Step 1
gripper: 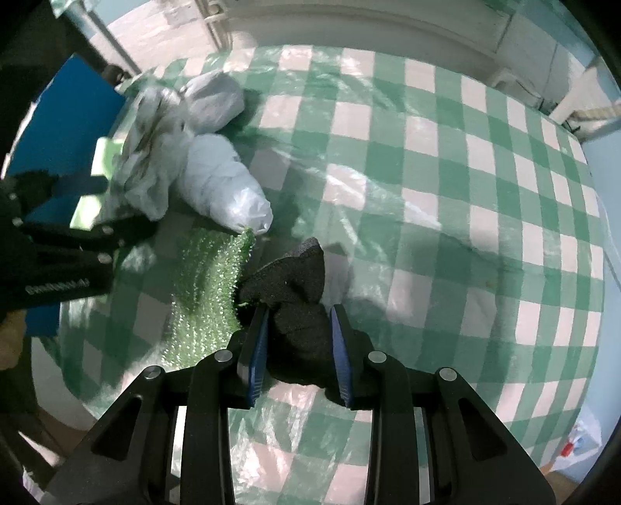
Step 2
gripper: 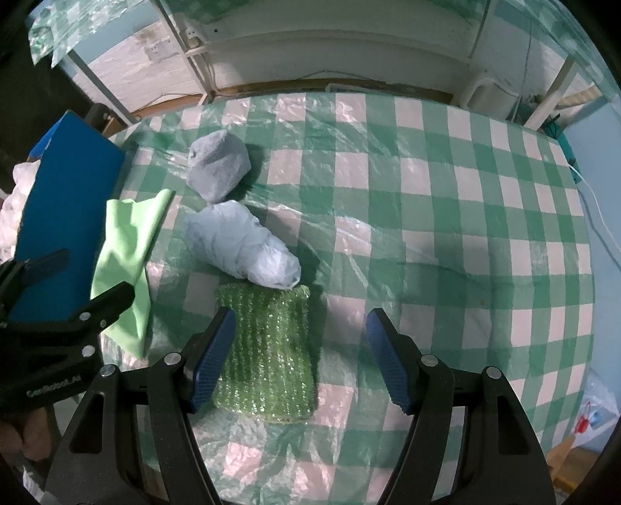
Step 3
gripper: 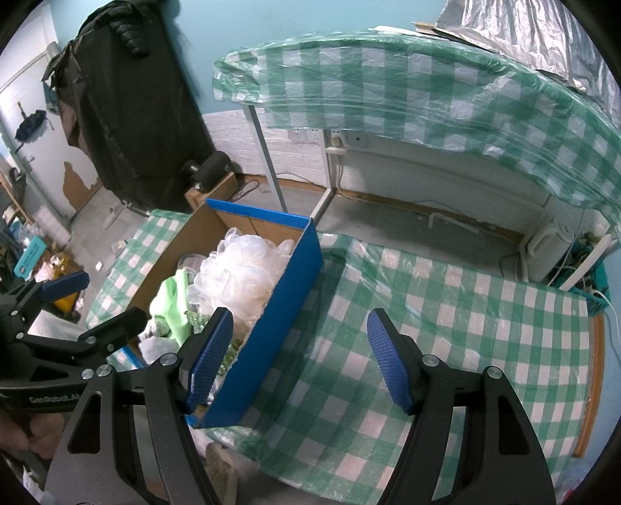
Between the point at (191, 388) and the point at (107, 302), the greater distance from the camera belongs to the point at (107, 302).
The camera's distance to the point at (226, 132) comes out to 104 centimetres.
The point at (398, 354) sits 8 centimetres from the camera.
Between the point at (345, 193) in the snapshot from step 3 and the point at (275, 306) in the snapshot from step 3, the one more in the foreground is the point at (275, 306) in the snapshot from step 3.
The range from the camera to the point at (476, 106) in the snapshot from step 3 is 22 centimetres.
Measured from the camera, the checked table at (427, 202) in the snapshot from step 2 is 18 centimetres away.
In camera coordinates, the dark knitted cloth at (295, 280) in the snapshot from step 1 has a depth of 12 centimetres.
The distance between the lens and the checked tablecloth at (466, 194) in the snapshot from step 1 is 14 centimetres.
